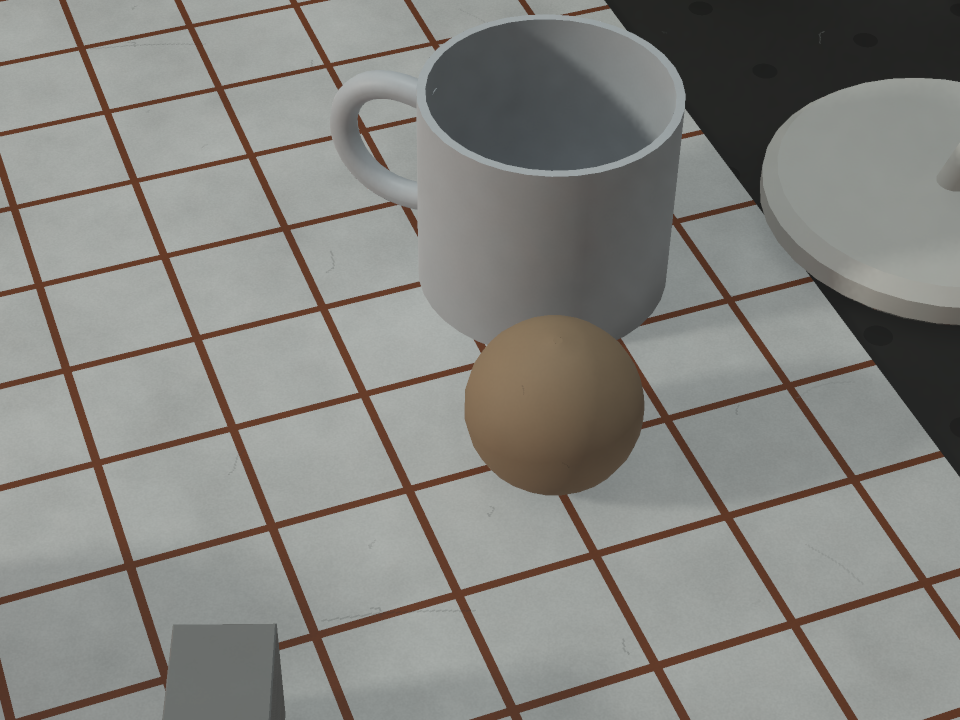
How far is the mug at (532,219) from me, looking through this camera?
62.3 cm
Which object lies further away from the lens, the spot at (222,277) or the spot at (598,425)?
the spot at (222,277)
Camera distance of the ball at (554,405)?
58.0 cm
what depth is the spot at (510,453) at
58.8 cm
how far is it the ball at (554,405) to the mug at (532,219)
7.3 cm
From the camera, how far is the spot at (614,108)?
68.8 cm
